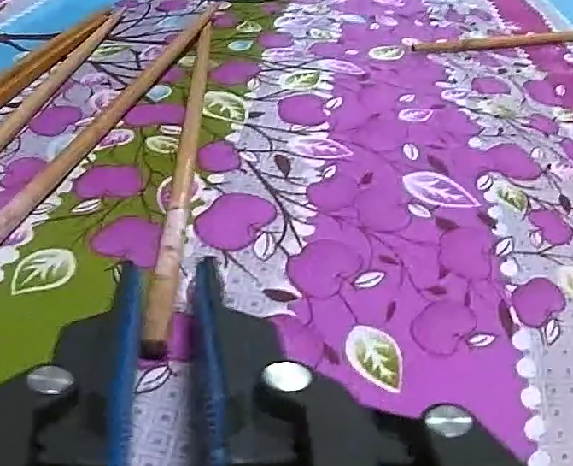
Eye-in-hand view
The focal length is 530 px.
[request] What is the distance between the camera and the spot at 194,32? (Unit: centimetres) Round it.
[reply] 27 cm.
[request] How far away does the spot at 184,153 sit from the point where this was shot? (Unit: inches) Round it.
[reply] 7 in.
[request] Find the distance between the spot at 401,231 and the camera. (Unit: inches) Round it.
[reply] 6 in.
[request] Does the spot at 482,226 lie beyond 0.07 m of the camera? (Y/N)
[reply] Y.
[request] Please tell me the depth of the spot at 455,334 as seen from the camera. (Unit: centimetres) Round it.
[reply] 13 cm.
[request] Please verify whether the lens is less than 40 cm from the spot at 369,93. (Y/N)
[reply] Y.
